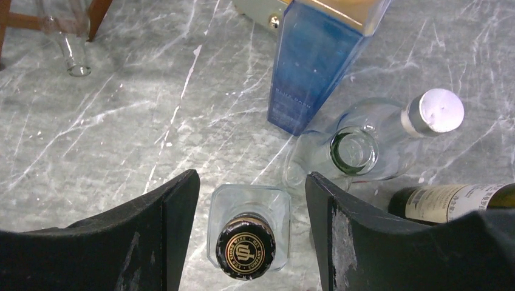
Looking at this frame, how far are the fingertips from the black-and-gold label?
Options: 0.19 m | 0.11 m | 0.04 m | 0.07 m
0.04 m
Left or right of the claw is the blue translucent box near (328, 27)?
Options: left | right
right
How far in front of the end effector tip, along its axis, is the blue translucent box?
Options: 0.08 m | 0.13 m
0.08 m
how far do I still have to push forward to be even with the bottle near (432, 205)
Options: 0.06 m | 0.10 m
0.06 m
